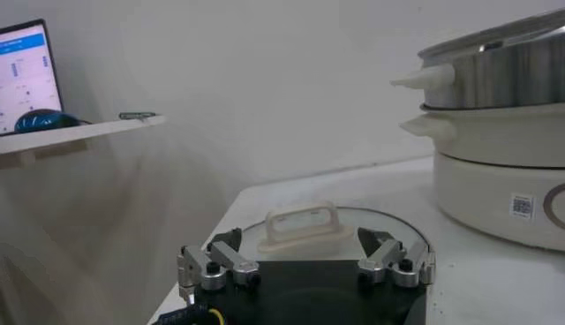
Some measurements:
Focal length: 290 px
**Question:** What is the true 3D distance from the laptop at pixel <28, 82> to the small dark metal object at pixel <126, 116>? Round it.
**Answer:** Around 36 centimeters

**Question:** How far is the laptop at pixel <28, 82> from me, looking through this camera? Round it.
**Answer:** Around 68 centimeters

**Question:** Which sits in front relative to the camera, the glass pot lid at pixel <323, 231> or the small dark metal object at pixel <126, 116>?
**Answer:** The glass pot lid

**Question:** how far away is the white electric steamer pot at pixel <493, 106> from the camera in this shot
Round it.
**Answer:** Around 27 centimeters

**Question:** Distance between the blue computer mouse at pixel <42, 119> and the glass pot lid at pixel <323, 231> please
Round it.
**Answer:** Around 43 centimeters

